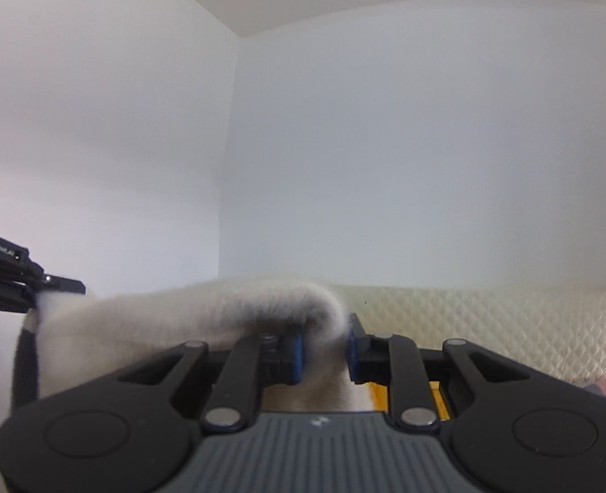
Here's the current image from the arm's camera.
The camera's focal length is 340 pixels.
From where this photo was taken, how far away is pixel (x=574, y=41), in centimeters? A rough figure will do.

Around 98 centimeters.

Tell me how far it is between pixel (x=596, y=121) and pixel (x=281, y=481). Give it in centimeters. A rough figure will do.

It's about 173 centimeters.

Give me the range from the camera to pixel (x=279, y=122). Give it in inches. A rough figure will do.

I'd say 68 inches.

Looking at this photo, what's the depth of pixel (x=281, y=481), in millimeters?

The depth is 42 millimeters.

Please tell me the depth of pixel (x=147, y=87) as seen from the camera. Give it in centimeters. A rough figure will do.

Estimated at 130 centimeters.

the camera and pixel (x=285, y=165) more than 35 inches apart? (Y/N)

Y

